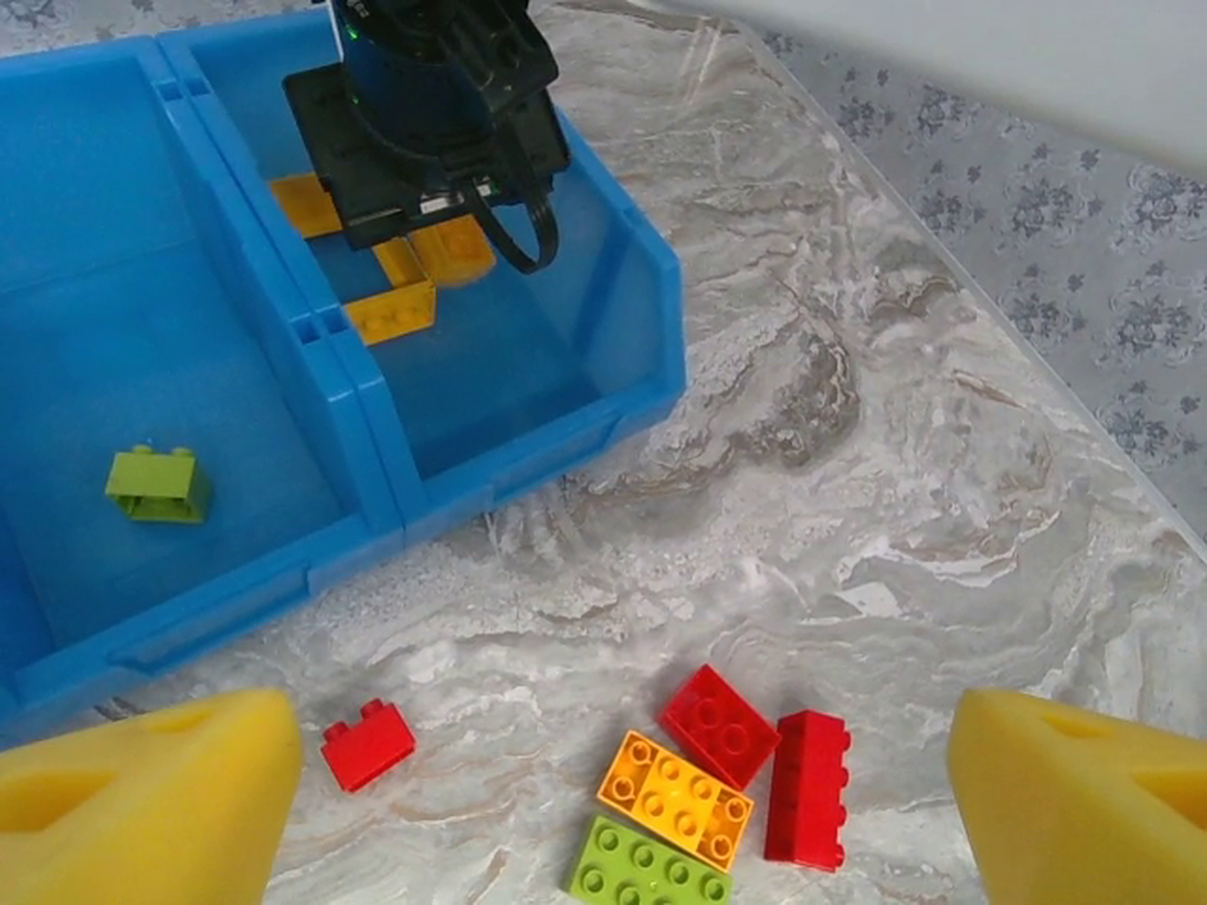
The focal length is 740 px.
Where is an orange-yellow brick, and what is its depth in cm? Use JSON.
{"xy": [685, 806], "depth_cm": 31.6}
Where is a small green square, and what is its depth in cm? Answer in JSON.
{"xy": [153, 485], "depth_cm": 31.0}
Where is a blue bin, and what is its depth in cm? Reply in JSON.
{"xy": [174, 319], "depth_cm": 38.1}
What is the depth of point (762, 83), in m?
0.592
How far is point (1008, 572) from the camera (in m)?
0.431
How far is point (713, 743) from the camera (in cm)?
32.9
